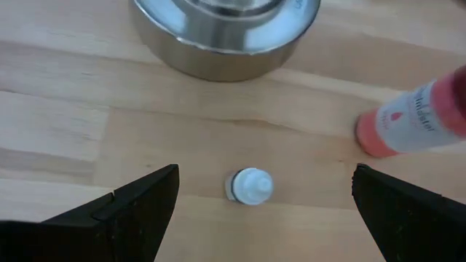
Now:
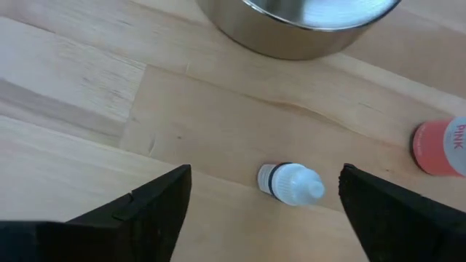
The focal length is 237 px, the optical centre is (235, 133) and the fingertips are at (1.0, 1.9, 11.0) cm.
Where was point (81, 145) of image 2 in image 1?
[56, 189]
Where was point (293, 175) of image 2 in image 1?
[245, 177]
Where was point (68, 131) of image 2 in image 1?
[43, 178]
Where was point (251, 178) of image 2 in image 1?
[221, 191]
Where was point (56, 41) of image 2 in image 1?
[25, 101]
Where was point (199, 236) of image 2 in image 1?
[181, 251]
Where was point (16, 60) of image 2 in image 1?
out of view
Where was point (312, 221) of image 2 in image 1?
[277, 218]
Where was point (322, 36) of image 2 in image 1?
[261, 57]
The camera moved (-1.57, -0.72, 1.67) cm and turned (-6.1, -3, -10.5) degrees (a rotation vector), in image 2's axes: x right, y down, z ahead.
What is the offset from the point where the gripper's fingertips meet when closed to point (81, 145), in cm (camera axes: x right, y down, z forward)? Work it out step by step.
Same point in image 1: (56, 189)
Lens distortion: small, but there's too little parallax to triangulate reliably
Depth by eye ≈ 12.1 cm
Right of the camera = (x - centre x) × depth / focal length = (81 - 235) × 12.1 / 237 = -7.9 cm
Down from the camera = (y - centre y) × depth / focal length = (145 - 133) × 12.1 / 237 = 0.6 cm
Offset = (right, down, depth) - fingertips = (-7.9, 0.6, 12.1) - (1.0, 1.9, 11.0) = (-8.9, -1.3, 1.1) cm
Would the fingertips close on that exact spot? no
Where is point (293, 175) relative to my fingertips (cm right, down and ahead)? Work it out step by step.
Same point in image 1: (245, 177)
Lens distortion: small
Without the rotation = (245, 177) rotated by (6.1, 3, 10.5) degrees = (251, 154)
Parallax in x = 251 - 293 = -42 px
Pixels from centre = 251 - 235 = 16 px
Depth = (focal length × move right - pixels from centre × move ahead) / parallax = (237 × (-1.57) - 16 × 1.67) / (-42) = (-372.09 - 26.72) / (-42) = -398.81 / (-42) = 9.5 cm
Right of the camera = (x - centre x) × depth / focal length = (293 - 235) × 9.5 / 237 = 2.3 cm
Down from the camera = (y - centre y) × depth / focal length = (175 - 133) × 9.5 / 237 = 1.7 cm
Offset = (right, down, depth) - fingertips = (2.3, 1.7, 9.5) - (1.0, 1.9, 11.0) = (1.3, -0.2, -1.5) cm
Would the fingertips close on that exact spot? yes
